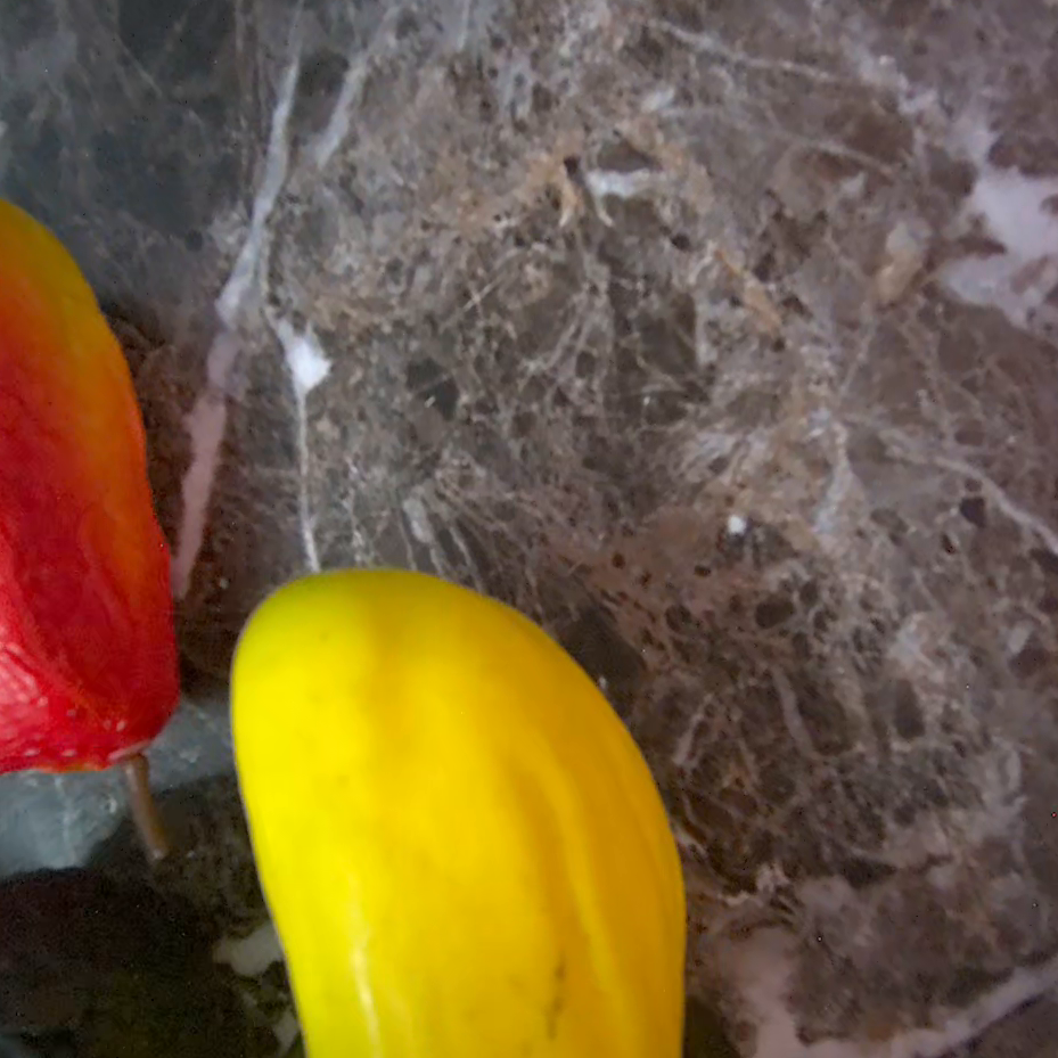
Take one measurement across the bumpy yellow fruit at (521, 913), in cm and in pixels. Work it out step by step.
Actual span ≈ 4.2 cm
Edge pixels: (286, 950), (682, 889)
Span in the image = √((682 − 286)² + (950 − 889)²) = 401 px
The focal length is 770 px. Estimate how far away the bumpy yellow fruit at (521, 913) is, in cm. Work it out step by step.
Distance = focal length × actual span / span in the image = 770 × 4.2 / 401 = 8.1 cm
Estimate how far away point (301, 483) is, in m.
0.122
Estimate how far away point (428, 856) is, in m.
0.074
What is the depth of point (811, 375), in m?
0.113
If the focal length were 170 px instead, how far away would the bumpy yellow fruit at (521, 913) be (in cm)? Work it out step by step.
Distance = focal length × actual span / span in the image = 170 × 4.2 / 401 = 1.8 cm
